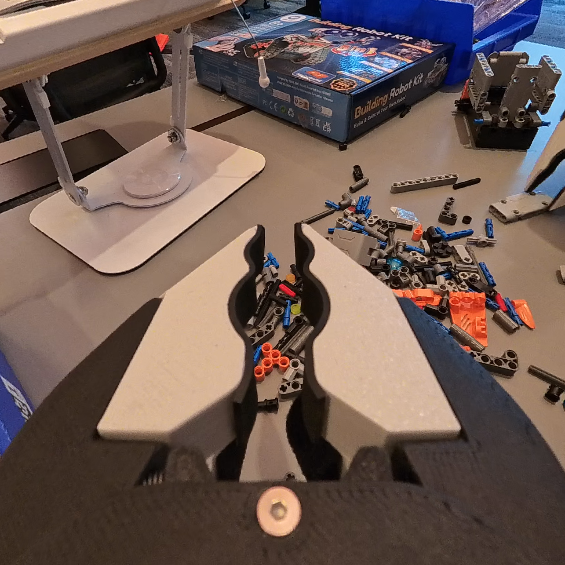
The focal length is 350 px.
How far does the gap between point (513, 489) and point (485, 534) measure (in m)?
0.012

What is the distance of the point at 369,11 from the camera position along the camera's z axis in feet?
1.748

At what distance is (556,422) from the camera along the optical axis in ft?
0.708

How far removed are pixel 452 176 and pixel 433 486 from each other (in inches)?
14.70

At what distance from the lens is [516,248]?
305mm

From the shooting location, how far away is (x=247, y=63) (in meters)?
0.470

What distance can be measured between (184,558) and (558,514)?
0.176ft

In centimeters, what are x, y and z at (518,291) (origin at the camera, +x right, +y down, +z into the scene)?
(18.2, 0.5, 27.6)

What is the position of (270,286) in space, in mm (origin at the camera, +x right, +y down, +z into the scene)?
(-10, 1, 286)

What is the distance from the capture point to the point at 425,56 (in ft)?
1.463

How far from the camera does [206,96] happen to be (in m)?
0.546

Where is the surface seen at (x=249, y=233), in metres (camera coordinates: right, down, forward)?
(-0.012, -0.018, 0.124)

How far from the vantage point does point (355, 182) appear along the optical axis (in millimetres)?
366

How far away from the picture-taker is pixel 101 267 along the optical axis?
0.312 m

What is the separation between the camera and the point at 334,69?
1.413 ft
